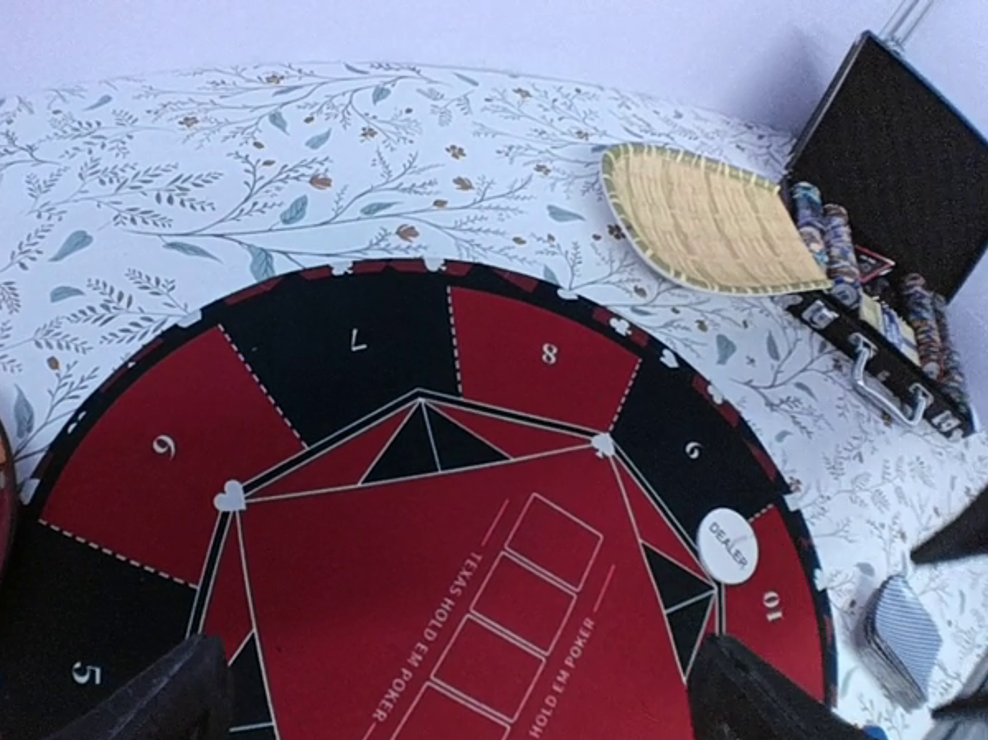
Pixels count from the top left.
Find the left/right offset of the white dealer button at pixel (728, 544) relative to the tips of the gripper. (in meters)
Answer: It's 0.160 m right.
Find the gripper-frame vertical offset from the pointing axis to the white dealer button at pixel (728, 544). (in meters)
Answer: Go 0.129 m down.
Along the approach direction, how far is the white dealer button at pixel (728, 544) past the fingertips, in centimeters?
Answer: 17.3 cm more.
